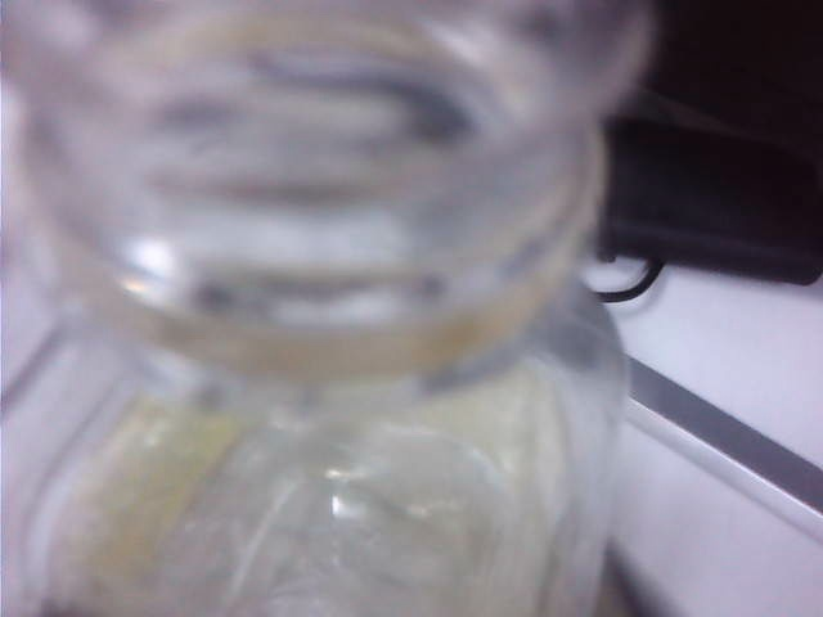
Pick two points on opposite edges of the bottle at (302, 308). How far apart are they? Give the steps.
Actual span ≈ 21.9 cm
Opposite edges: (10, 308), (601, 308)
Span in the image = 601 - 10 = 591 px
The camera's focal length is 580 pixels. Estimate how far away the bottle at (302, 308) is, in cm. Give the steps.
Distance = focal length · actual span / span in the image = 580 · 21.9 / 591 = 21.5 cm
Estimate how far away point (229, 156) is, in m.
0.27
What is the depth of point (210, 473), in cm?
18.8
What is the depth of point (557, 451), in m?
0.20
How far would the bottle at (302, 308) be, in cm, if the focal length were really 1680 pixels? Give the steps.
Distance = focal length · actual span / span in the image = 1680 · 21.9 / 591 = 62.3 cm
